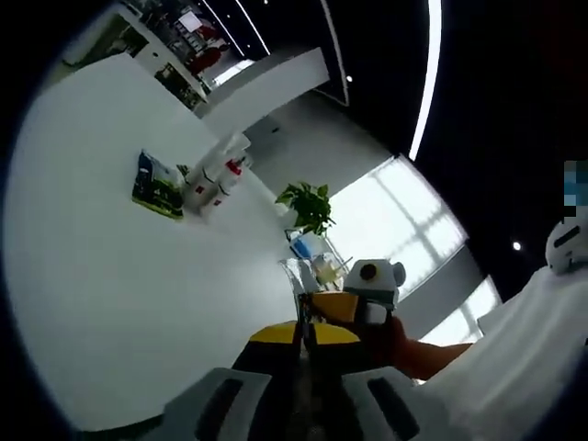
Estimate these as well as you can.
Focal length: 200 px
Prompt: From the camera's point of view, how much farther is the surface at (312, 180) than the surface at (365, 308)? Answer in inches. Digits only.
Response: 104

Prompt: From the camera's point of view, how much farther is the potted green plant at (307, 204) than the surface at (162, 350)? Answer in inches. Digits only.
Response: 42

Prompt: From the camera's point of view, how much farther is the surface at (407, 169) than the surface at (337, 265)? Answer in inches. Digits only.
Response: 57

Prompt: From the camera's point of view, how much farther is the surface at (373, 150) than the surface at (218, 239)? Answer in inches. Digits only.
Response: 91

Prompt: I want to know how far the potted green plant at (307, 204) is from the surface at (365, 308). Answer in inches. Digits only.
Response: 42

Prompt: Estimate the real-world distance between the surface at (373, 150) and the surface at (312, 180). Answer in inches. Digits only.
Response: 43

